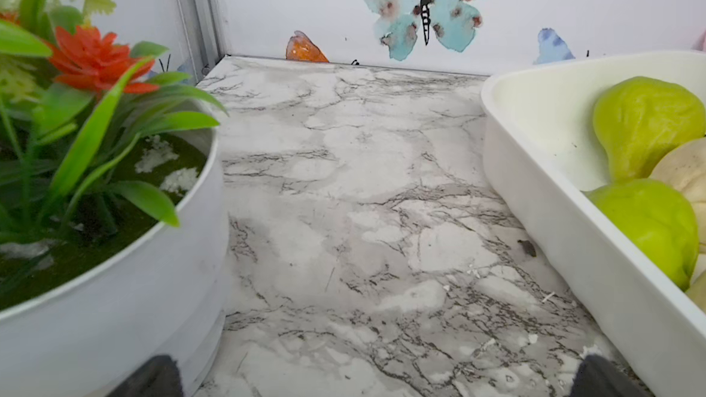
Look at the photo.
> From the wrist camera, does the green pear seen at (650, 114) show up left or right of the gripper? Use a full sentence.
The green pear seen at (650, 114) is positioned to the gripper's right.
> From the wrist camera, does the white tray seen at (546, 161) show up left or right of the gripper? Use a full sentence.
The white tray seen at (546, 161) is positioned to the gripper's right.
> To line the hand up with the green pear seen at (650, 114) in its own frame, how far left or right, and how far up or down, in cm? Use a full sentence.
The alignment correction needed for the green pear seen at (650, 114) in the tool frame is 19.8 centimetres to the right and 2.4 centimetres down.
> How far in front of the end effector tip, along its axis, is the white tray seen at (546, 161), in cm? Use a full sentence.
Ignoring sideways offset, the white tray seen at (546, 161) is ahead of the fingertips along the approach axis by 13.3 centimetres.
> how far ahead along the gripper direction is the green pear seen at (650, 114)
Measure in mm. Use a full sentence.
The gripper's remaining advance to be level with the green pear seen at (650, 114) is 201 millimetres.
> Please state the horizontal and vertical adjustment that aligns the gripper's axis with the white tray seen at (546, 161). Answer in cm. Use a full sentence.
To center the white tray seen at (546, 161) on the tool axis, the gripper moves 9.8 centimetres to the right and 2.2 centimetres down.
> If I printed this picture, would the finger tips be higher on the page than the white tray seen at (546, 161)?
No.
